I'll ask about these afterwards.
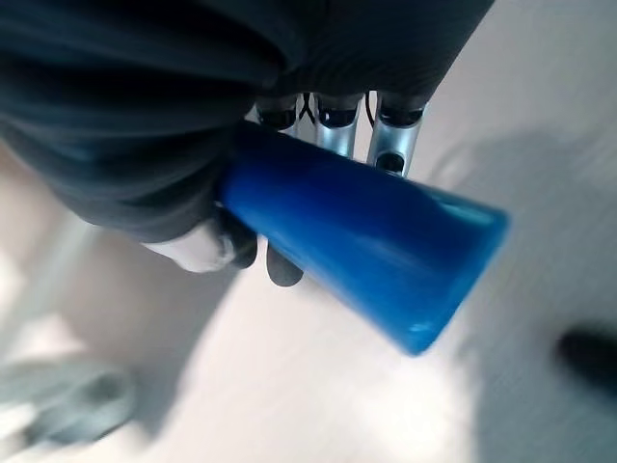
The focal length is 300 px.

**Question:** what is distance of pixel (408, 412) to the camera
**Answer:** 363 millimetres.

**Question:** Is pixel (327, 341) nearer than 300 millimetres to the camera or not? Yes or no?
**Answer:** No.

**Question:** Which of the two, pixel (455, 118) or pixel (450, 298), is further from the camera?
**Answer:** Pixel (455, 118).

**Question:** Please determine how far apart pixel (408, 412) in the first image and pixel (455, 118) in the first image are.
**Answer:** 384 millimetres.

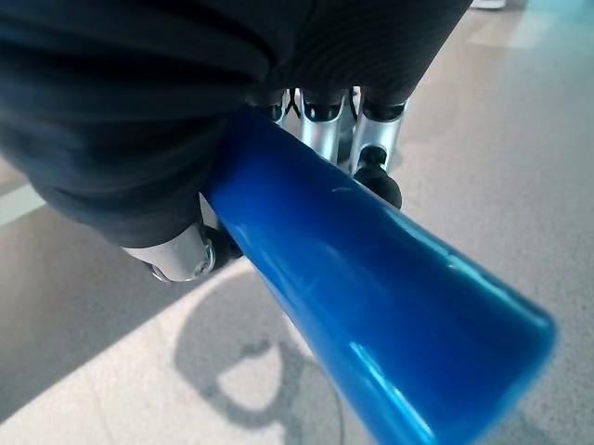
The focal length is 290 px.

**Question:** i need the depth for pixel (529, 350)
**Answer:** 68 millimetres.

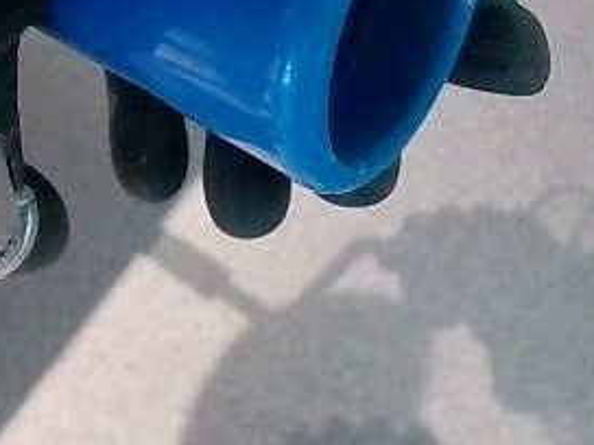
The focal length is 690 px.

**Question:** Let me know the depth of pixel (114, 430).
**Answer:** 434 millimetres.

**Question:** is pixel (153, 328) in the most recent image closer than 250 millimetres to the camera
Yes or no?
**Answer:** No.

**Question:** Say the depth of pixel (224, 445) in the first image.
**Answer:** 450 millimetres.

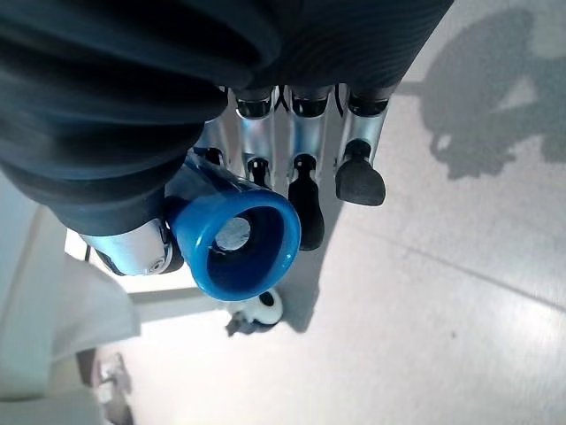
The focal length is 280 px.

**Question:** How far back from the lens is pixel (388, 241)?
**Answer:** 515 millimetres.

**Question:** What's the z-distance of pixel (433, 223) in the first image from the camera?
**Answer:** 76 millimetres.

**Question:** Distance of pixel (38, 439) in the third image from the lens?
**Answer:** 442 millimetres.

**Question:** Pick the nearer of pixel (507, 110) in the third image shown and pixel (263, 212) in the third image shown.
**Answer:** Pixel (263, 212) in the third image shown.

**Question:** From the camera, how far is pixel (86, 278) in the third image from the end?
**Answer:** 473 millimetres.

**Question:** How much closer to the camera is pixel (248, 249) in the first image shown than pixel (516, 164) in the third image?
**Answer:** 318 millimetres.

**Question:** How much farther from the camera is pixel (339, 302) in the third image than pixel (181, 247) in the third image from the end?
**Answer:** 335 millimetres.

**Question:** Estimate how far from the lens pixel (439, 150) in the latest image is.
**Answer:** 460 millimetres.

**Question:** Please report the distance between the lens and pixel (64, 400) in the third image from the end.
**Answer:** 373 millimetres.

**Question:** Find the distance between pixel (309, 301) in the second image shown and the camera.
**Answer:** 76 millimetres.

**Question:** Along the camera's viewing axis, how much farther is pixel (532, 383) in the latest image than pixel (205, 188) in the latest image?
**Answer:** 273 millimetres.

